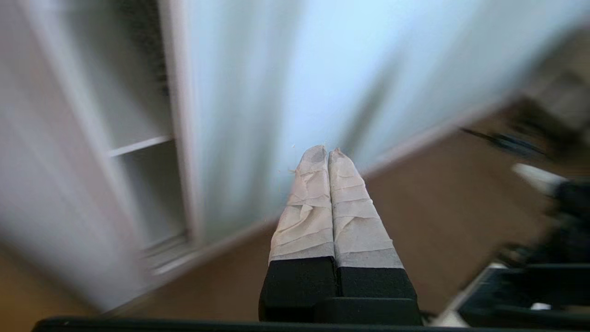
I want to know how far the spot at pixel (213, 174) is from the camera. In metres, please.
From the lens, the spot at pixel (213, 174) is about 0.623 metres away.
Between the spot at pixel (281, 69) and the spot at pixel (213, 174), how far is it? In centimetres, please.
The segment joining the spot at pixel (213, 174) and the spot at pixel (281, 69) has a length of 25.6 centimetres.
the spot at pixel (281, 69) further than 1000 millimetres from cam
No.
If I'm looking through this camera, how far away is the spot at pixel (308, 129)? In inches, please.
The camera is separated from the spot at pixel (308, 129) by 27.9 inches.
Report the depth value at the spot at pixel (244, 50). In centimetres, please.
The spot at pixel (244, 50) appears at a camera distance of 44.2 centimetres.
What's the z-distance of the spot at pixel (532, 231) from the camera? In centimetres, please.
Seen from the camera, the spot at pixel (532, 231) lies at a depth of 145.4 centimetres.
